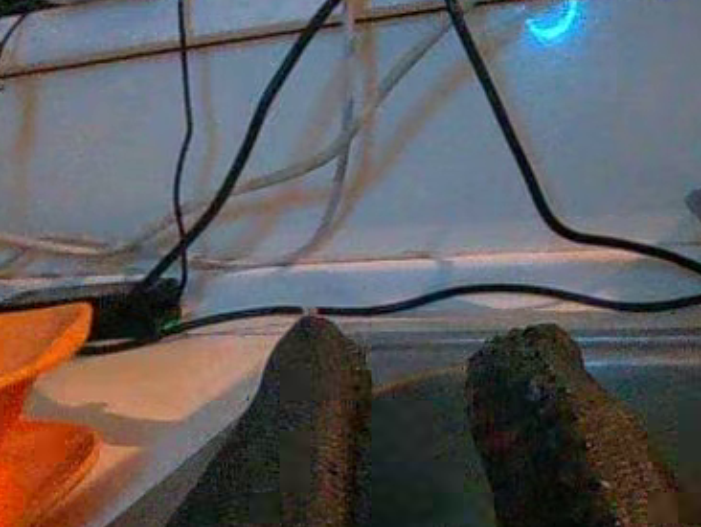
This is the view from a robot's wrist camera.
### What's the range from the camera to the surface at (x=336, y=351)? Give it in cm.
Roughly 9.6 centimeters.

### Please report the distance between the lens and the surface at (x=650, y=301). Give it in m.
0.459 meters, roughly.

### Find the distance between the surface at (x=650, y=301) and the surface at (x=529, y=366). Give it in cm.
I'd say 40.3 centimeters.

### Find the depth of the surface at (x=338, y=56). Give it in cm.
Depth: 50.2 centimeters.

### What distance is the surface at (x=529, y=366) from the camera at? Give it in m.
Its depth is about 0.089 meters.

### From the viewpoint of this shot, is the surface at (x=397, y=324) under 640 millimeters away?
yes

